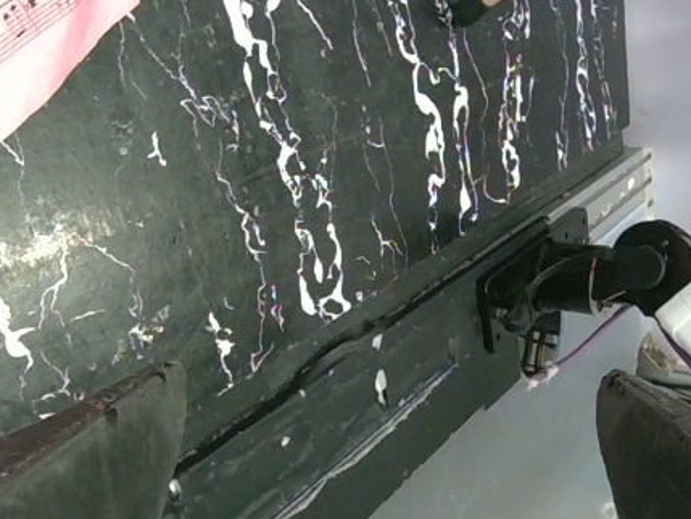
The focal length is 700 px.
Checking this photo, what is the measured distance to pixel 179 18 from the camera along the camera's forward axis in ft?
1.125

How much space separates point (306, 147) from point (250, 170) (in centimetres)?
4.4

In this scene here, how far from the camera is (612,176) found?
758mm

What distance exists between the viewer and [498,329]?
1.917 ft

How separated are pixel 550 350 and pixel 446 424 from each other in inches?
6.70

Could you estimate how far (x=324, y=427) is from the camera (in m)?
0.446

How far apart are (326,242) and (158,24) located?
156 mm

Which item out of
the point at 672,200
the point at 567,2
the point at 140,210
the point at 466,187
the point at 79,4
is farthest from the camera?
the point at 672,200

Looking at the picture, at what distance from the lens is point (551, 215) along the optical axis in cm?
65.5

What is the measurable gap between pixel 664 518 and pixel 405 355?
39.8 cm

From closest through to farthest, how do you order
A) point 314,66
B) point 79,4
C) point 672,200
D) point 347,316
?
point 79,4
point 314,66
point 347,316
point 672,200

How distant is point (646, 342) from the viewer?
2.879 feet

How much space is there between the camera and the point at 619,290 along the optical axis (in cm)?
54.5

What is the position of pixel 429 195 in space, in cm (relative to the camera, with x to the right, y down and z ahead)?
(6.2, -4.6, 50.4)

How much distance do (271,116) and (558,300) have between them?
12.65 inches

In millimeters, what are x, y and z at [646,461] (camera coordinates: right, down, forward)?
(51, 34, 113)

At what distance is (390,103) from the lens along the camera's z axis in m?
0.462

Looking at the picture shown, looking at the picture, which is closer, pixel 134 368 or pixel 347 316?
pixel 134 368

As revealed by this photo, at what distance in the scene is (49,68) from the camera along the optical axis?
0.280m

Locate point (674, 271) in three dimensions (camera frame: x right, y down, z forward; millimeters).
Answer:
(258, 9, 526)

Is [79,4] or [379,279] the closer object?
[79,4]

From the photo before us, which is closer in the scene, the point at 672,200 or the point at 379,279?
the point at 379,279

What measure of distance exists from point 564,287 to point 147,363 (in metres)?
0.371
